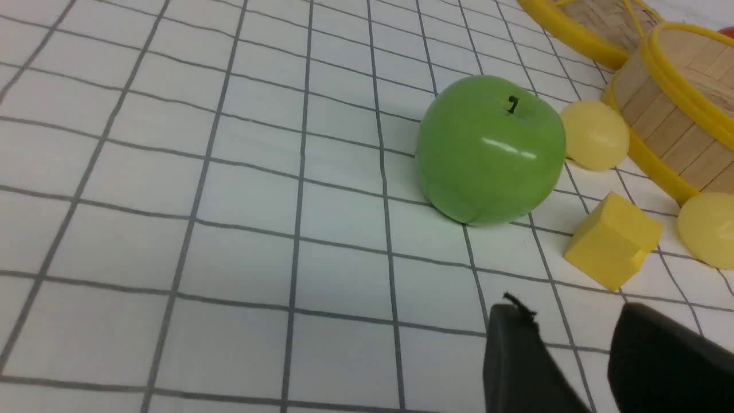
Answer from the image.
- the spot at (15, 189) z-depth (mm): 217
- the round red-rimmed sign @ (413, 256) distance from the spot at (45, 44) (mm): not in frame
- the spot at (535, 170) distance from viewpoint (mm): 255
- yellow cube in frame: YES
